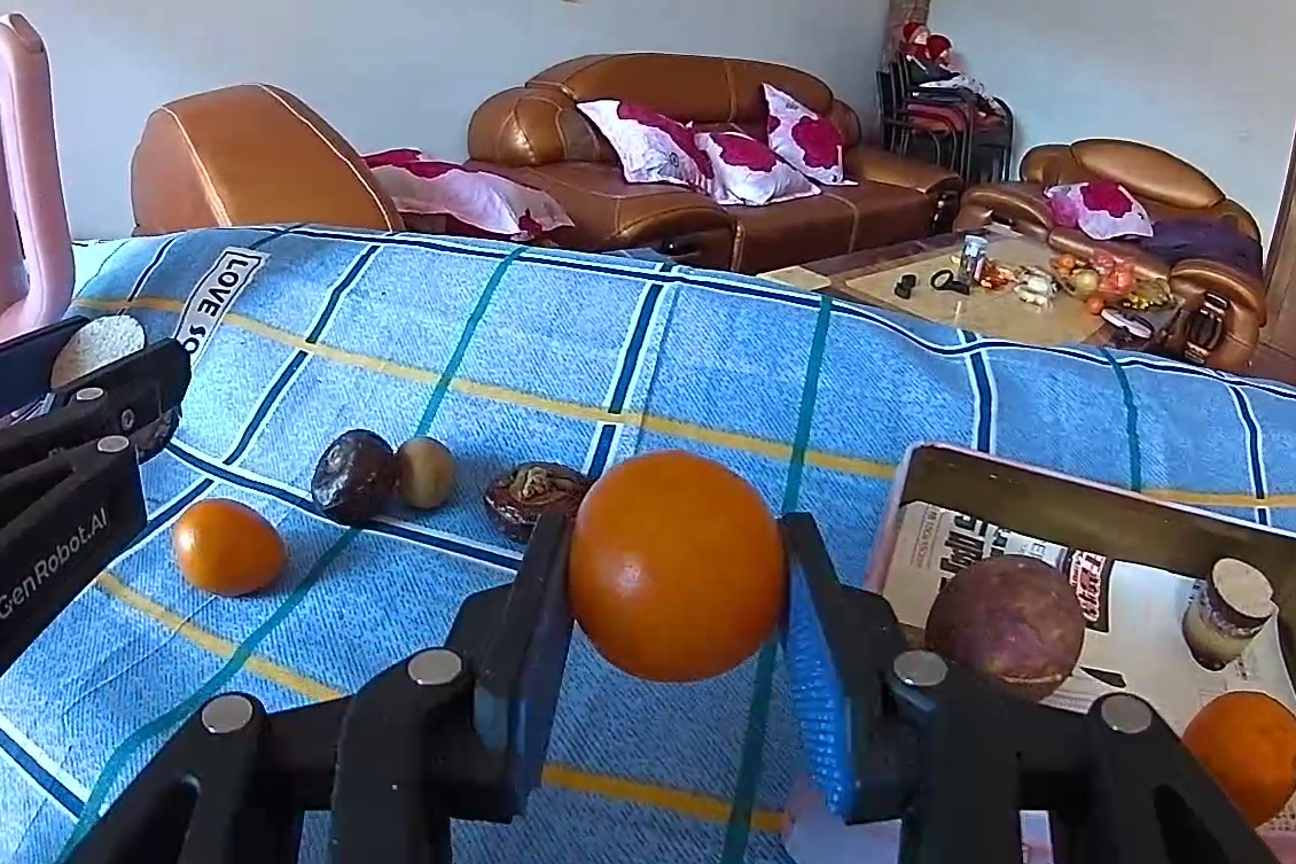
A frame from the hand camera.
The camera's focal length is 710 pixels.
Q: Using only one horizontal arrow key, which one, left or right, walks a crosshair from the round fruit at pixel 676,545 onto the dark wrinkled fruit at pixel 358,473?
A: left
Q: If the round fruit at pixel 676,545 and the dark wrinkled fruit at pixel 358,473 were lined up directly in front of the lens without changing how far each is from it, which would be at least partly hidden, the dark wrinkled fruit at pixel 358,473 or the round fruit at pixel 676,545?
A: the dark wrinkled fruit
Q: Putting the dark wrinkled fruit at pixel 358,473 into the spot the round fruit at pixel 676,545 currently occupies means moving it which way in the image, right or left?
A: right
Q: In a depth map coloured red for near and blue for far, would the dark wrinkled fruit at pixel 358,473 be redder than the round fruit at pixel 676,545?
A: no
